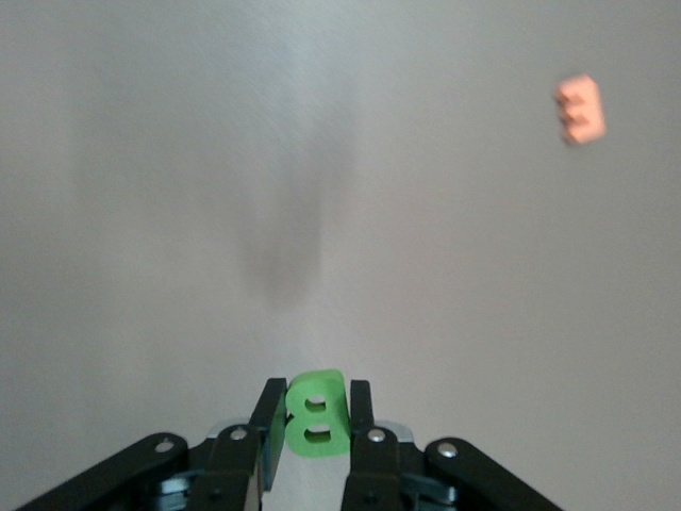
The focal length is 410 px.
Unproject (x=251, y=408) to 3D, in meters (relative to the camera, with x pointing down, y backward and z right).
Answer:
(0.081, -0.225, -0.050)

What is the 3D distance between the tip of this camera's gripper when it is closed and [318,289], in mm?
74

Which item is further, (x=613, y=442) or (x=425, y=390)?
(x=613, y=442)

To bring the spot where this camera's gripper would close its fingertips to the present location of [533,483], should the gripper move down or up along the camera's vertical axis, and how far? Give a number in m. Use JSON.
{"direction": "down", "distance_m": 0.086}

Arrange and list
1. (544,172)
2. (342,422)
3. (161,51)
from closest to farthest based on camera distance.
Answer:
(342,422)
(161,51)
(544,172)

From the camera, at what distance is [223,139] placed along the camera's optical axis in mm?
200

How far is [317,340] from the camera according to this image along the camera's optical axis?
8.88 inches

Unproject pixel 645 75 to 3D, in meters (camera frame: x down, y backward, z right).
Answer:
(-0.107, -0.237, 0.175)

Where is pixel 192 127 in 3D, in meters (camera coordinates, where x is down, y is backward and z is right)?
(-0.063, -0.196, -0.073)

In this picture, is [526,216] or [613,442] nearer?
[526,216]

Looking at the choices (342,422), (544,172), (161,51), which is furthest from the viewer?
(544,172)

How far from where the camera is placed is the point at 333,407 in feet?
0.46

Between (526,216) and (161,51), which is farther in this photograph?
(526,216)

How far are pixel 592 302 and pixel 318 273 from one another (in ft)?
0.57

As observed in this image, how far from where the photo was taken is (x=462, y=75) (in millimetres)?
217

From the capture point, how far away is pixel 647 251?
258 millimetres

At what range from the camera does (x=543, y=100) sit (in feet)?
0.75

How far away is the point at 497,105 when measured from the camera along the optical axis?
22.3 cm

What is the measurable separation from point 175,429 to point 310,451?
0.11m

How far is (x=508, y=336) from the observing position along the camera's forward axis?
24.8cm

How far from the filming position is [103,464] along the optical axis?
0.334 ft

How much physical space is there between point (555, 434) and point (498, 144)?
0.625ft

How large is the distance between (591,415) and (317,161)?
0.24 m

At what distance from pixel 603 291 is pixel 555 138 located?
10.1 centimetres

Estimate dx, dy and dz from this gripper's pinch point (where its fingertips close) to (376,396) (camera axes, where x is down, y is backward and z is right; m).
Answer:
(0.017, -0.074, 0.029)

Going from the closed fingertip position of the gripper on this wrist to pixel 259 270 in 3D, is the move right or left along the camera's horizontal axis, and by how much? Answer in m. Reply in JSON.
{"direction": "left", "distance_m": 0.033}

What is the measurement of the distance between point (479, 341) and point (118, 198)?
0.21m
